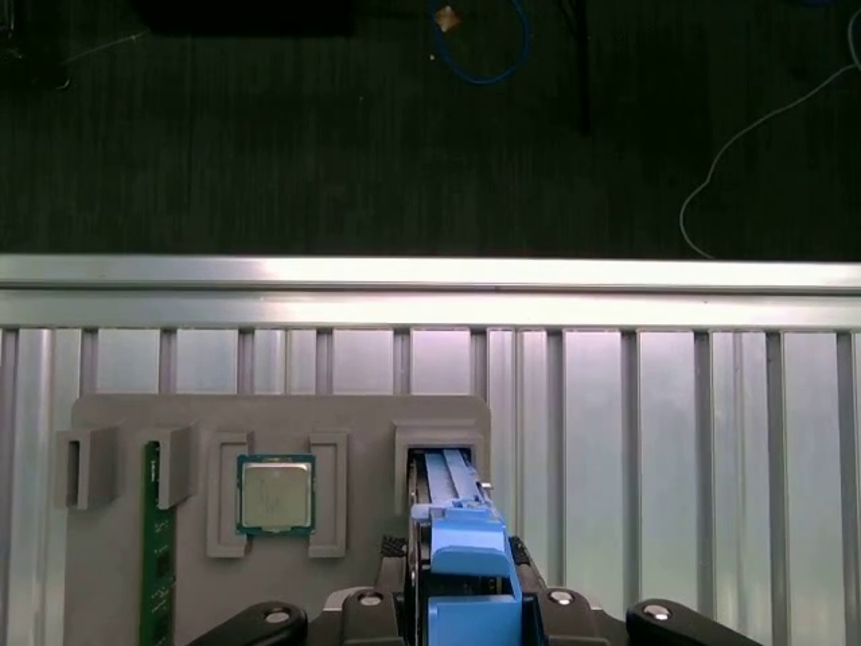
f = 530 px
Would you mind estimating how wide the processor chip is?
3 cm
